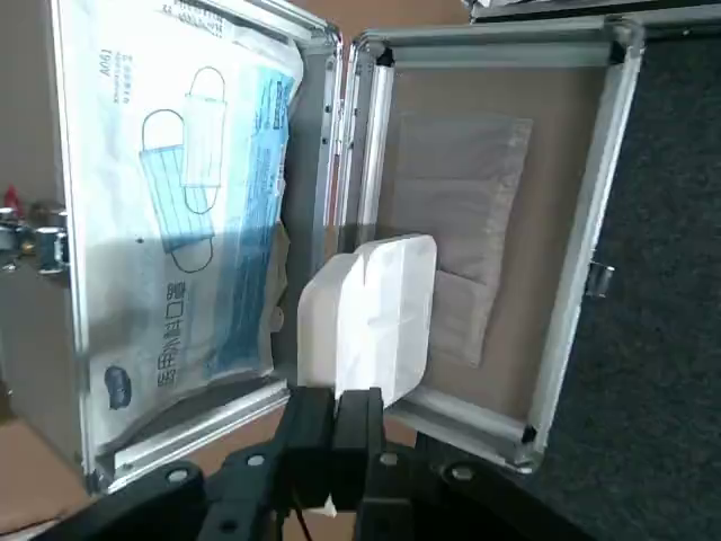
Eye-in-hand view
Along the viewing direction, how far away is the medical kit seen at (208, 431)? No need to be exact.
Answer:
Its depth is about 26 cm.
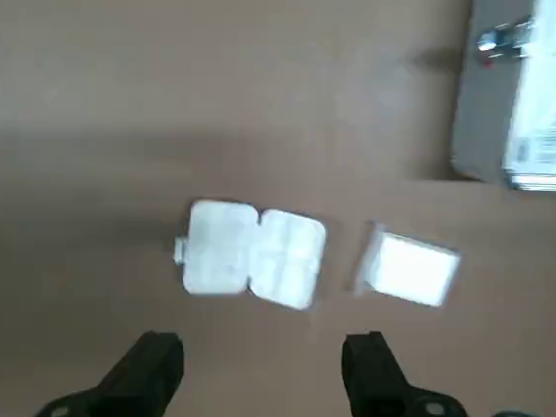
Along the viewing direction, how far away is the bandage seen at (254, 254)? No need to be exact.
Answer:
Its depth is about 44 cm.
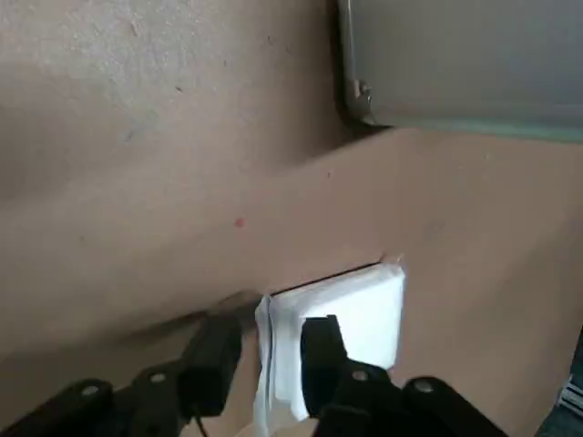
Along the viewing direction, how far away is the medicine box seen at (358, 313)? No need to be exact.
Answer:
Its depth is about 21 cm.
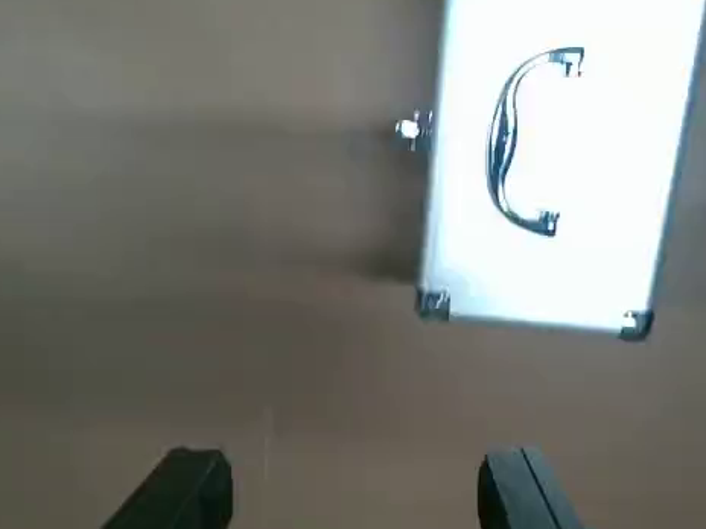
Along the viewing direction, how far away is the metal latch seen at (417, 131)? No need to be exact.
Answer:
Its depth is about 42 cm.
